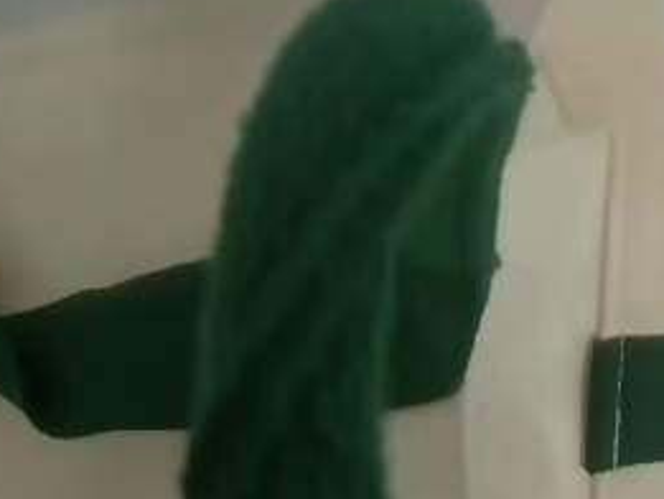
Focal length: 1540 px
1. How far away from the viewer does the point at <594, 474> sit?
45.2 cm
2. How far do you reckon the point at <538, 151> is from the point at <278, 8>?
8.6 cm
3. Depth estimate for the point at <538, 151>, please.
45.4 cm
